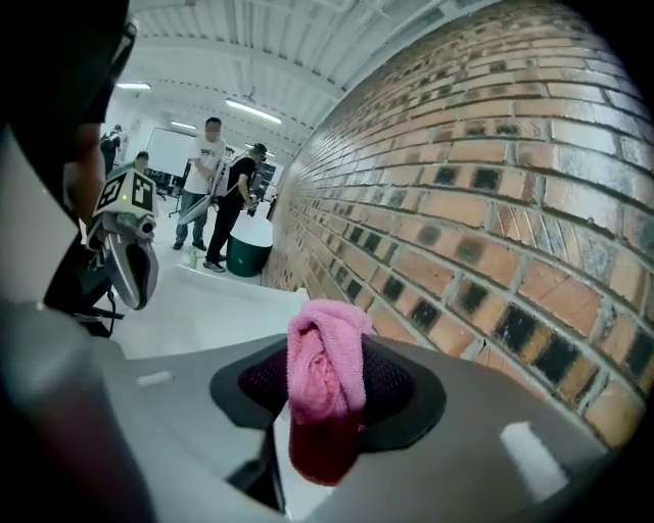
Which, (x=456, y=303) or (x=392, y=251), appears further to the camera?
(x=392, y=251)

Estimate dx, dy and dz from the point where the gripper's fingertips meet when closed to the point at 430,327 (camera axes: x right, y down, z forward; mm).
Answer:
(163, 51, 94)

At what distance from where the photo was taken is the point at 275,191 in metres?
3.637

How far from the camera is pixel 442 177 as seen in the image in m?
0.234

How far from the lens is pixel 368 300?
0.330 metres

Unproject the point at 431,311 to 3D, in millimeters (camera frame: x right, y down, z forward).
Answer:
(159, 80, 207)

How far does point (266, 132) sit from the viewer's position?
3.393 m

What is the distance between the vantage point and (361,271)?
37.8 cm

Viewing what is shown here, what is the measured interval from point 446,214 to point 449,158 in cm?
12.5

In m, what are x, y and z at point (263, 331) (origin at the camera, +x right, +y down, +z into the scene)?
(-0.196, 0.214, 0.416)

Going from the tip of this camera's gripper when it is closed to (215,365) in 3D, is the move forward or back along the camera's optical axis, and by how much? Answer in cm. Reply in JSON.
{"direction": "back", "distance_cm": 5.9}

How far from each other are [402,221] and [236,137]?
19.150ft

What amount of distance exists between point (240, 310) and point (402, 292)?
465 millimetres

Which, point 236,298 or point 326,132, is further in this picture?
point 326,132

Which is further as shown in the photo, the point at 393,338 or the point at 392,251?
the point at 392,251

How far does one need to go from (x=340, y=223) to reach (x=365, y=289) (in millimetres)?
273

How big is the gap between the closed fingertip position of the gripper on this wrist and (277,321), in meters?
0.420

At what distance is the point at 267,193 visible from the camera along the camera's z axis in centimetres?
359.2

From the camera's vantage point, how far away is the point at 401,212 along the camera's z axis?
1.021 feet

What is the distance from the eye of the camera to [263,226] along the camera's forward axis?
239.7 cm

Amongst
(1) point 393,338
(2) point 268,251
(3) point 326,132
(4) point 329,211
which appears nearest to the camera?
(1) point 393,338

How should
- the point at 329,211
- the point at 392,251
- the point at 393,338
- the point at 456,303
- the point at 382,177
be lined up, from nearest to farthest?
the point at 456,303
the point at 393,338
the point at 392,251
the point at 382,177
the point at 329,211

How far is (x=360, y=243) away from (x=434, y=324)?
0.871 feet

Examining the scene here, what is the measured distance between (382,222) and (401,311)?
0.683ft

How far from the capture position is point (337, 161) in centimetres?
74.7

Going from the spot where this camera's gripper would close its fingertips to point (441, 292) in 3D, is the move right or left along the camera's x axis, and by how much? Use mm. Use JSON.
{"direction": "right", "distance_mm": 179}

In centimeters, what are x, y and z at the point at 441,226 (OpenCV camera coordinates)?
(19.2, -5.7, 22.5)
